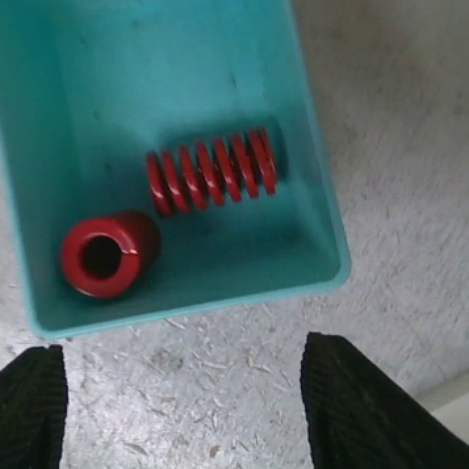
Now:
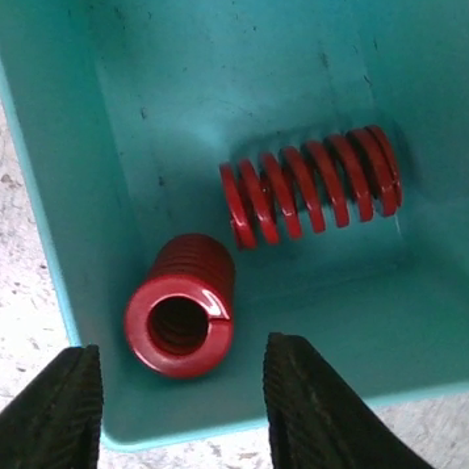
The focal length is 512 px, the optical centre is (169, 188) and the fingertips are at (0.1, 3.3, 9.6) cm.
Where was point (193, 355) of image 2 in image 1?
[110, 279]
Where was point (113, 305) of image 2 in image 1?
[54, 245]
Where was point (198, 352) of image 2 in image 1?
[113, 277]
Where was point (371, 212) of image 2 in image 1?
[256, 190]
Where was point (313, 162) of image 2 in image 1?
[213, 151]
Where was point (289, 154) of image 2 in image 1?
[197, 146]
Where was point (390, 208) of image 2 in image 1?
[270, 187]
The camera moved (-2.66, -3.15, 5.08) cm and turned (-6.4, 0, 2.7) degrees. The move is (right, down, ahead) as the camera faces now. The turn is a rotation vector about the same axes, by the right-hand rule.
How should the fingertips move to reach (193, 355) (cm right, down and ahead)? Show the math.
Match in image 1: (110, 279)
Lens distortion: small
With the camera's turn undone = (110, 279) rotated by (6.4, 0, -2.7) degrees = (114, 224)
Shift in y = 224 - 355 = -131 px
Pixels from centre = 224 - 188 = 36 px
Depth = (focal length * move down - pixels from centre * move ahead) / shift = (512 * (-3.15) - 36 * 5.08) / (-131) = (-1612.8 - 182.88) / (-131) = -1795.68 / (-131) = 13.7 cm
Right of the camera = (x - centre x) * depth / focal length = (193 - 169) * 13.7 / 512 = 0.6 cm
Down from the camera = (y - centre y) * depth / focal length = (355 - 188) * 13.7 / 512 = 4.5 cm
Offset = (right, down, depth) - fingertips = (0.6, 4.5, 13.7) - (0.1, 3.3, 9.6) = (0.5, 1.2, 4.1) cm
Between the fingers? no
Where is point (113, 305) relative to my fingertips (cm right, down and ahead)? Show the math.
Match in image 1: (54, 245)
Lens distortion: small
With the camera's turn undone = (54, 245) rotated by (6.4, 0, -2.7) degrees = (56, 193)
Shift in y = 193 - 305 = -112 px
Pixels from centre = 193 - 188 = 5 px
Depth = (focal length * move down - pixels from centre * move ahead) / shift = (512 * (-3.15) - 5 * 5.08) / (-112) = (-1612.8 - 25.4) / (-112) = -1638.2 / (-112) = 14.6 cm
Right of the camera = (x - centre x) * depth / focal length = (113 - 169) * 14.6 / 512 = -1.6 cm
Down from the camera = (y - centre y) * depth / focal length = (305 - 188) * 14.6 / 512 = 3.3 cm
Offset = (right, down, depth) - fingertips = (-1.6, 3.3, 14.6) - (0.1, 3.3, 9.6) = (-1.7, 0.0, 5.0) cm
Between the fingers? no
